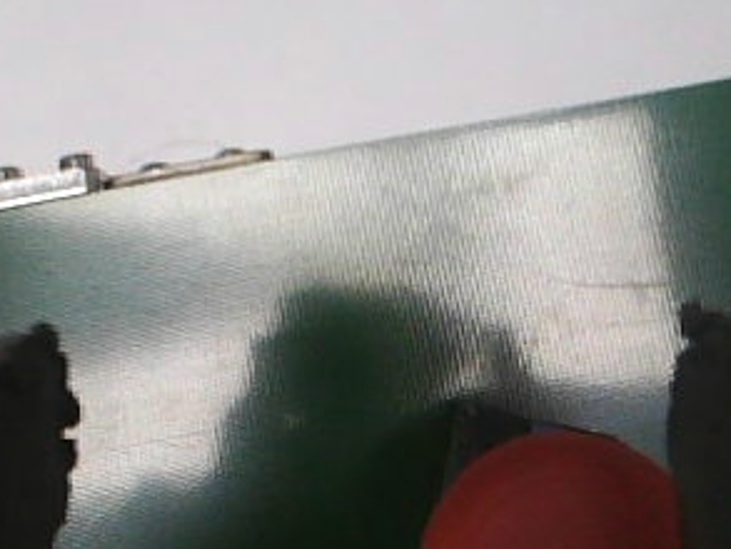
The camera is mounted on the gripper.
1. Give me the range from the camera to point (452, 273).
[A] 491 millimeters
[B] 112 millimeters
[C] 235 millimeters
[C]
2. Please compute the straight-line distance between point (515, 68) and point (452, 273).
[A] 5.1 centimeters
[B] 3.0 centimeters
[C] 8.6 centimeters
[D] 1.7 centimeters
[C]
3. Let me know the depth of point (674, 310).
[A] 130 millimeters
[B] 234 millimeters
[B]
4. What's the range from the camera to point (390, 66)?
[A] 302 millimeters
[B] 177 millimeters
[A]
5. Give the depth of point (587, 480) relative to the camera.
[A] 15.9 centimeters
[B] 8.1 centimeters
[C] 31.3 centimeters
[A]
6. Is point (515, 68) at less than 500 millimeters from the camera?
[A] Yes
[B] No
[A]
